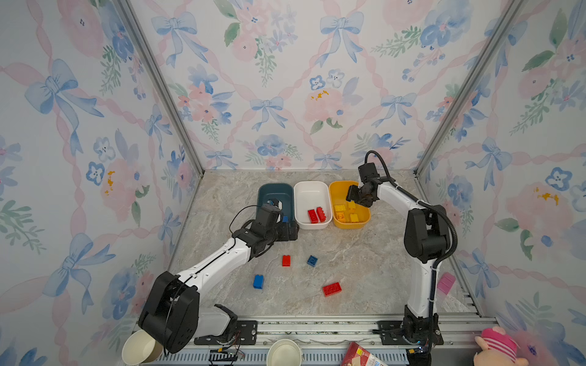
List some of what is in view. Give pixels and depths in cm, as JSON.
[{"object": "dark blue square lego", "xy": [312, 260], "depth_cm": 89.9}, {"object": "yellow round lego piece", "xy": [340, 215], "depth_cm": 100.6}, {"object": "yellow lego brick", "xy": [340, 209], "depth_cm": 105.4}, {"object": "blue lego brick", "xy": [258, 280], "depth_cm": 85.3}, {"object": "red lego brick", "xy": [322, 217], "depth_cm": 102.4}, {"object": "red lego brick", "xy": [314, 219], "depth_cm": 102.3}]
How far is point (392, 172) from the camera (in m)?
1.239
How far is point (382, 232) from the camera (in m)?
1.002
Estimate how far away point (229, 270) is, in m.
0.537
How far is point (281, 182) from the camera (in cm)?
118.2
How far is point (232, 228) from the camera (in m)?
1.015
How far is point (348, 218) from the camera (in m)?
1.034
